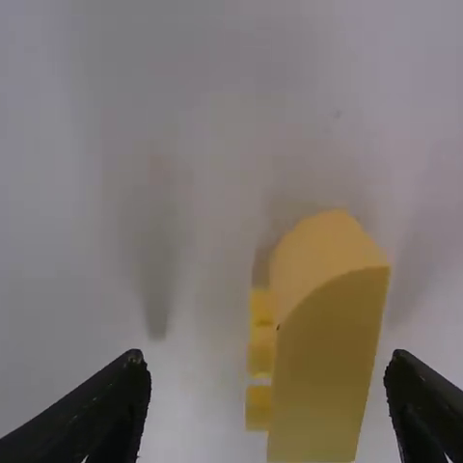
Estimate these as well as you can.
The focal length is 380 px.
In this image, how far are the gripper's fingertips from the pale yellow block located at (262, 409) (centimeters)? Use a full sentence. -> Right now, the pale yellow block located at (262, 409) is 1.5 cm from the gripper tips.
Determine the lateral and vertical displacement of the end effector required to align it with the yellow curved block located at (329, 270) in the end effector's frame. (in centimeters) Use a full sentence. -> The planar move that aligns the end effector with the yellow curved block located at (329, 270) is 1.1 cm right and 3.8 cm up.
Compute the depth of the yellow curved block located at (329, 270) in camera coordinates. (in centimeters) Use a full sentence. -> From where the picture was taken, the yellow curved block located at (329, 270) is about 6.5 cm away.
